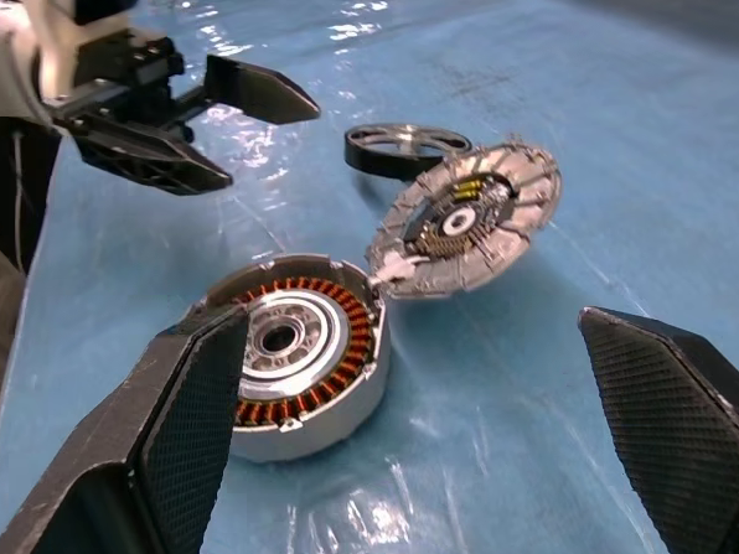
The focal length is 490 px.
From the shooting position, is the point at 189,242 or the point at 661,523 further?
the point at 189,242

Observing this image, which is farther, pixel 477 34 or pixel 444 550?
pixel 477 34

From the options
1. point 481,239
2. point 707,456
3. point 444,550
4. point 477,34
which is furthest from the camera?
point 477,34

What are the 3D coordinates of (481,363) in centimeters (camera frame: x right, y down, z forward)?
(5.0, 3.9, 21.9)

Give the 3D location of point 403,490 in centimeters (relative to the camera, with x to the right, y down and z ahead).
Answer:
(1.3, 8.0, 18.3)

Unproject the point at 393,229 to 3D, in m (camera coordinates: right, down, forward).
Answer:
(0.012, -0.024, 0.245)

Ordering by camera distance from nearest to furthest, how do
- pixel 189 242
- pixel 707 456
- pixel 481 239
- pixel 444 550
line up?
pixel 707 456
pixel 444 550
pixel 481 239
pixel 189 242

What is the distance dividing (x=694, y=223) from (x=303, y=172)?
24.8 cm

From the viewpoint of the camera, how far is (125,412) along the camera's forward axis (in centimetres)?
6.5

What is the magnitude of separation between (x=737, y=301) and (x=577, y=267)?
69mm

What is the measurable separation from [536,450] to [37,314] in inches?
11.25

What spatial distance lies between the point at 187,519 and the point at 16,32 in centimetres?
27.6

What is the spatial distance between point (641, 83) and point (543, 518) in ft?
1.153

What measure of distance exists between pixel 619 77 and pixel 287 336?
355mm

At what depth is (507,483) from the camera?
7.06 inches

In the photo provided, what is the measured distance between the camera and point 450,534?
170 millimetres

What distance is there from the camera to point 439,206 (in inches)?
9.54

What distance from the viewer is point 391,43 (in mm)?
527

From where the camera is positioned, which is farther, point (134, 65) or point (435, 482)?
point (134, 65)

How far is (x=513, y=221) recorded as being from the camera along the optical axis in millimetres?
200

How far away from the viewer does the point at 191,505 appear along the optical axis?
71mm

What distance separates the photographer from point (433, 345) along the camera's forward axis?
23.0 centimetres

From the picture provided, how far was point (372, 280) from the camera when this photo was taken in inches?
8.52
